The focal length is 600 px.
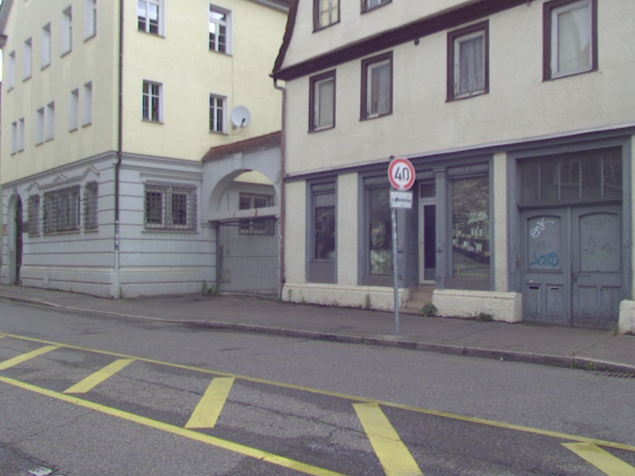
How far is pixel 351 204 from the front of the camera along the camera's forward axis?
15.7m

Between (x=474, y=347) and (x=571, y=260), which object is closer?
(x=474, y=347)

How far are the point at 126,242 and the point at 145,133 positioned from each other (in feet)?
11.5

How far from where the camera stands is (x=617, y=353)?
29.2 ft

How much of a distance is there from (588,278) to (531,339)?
2.13 meters

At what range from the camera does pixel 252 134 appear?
2236 cm

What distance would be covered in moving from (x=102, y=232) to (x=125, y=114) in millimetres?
3720

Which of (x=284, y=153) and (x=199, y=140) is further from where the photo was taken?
(x=199, y=140)

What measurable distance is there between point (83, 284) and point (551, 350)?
1593 centimetres

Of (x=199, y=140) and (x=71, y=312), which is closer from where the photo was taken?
(x=71, y=312)

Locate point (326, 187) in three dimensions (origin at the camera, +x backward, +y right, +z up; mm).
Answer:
(-16582, 250, 1338)

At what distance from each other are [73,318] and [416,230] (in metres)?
8.76

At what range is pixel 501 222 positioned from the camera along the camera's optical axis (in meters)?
12.6

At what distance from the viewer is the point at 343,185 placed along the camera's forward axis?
16.0 metres

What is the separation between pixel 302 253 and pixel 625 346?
940 centimetres

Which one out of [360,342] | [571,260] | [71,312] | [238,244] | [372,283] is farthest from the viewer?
[238,244]

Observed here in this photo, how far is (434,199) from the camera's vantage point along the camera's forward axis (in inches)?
574

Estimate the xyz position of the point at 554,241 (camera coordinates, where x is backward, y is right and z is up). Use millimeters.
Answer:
(-12085, 4740, -75)

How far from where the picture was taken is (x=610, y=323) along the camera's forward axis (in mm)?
11216

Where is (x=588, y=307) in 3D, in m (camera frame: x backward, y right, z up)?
(-11.53, 5.18, -1.29)

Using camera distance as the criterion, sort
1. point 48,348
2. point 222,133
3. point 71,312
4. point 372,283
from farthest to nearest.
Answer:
point 222,133
point 71,312
point 372,283
point 48,348

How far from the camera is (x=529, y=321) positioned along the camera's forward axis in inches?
487

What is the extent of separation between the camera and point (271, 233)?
2317 centimetres
